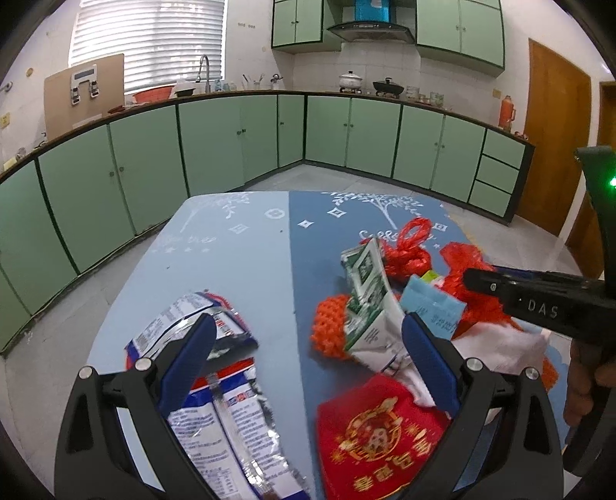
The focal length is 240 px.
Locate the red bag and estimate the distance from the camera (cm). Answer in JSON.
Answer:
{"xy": [462, 258], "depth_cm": 19.0}

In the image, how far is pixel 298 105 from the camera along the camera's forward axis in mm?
1912

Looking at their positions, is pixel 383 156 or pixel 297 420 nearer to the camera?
pixel 297 420

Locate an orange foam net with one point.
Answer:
(331, 327)

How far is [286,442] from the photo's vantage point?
0.126 meters

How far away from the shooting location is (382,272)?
0.171 m

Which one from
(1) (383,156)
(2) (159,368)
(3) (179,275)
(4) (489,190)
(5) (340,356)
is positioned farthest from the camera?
(1) (383,156)

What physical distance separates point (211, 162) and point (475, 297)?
5.239 ft

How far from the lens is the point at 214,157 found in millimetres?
1387

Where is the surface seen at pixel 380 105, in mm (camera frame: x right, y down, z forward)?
(590, -1240, 1645)

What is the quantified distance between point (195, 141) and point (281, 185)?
799 mm

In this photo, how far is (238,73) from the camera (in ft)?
5.642

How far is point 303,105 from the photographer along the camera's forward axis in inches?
77.77

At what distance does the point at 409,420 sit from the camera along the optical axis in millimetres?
108

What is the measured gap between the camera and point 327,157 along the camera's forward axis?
7.183ft

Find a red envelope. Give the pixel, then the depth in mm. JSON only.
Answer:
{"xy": [377, 435], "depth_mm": 106}

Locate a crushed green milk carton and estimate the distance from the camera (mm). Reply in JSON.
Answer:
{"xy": [366, 285], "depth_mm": 179}

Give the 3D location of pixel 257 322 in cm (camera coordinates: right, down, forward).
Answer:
(-4.9, 6.6, 21.3)

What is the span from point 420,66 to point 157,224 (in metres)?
2.665

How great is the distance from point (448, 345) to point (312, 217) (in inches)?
12.53

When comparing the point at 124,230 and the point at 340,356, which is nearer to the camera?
the point at 340,356
